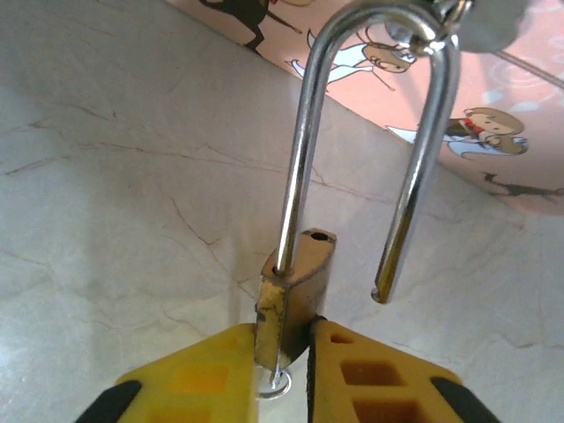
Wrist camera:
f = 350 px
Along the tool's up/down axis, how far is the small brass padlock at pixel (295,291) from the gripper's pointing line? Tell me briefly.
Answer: About 0.024 m up.
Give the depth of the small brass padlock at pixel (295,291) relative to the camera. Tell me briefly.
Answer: It's 0.076 m away.
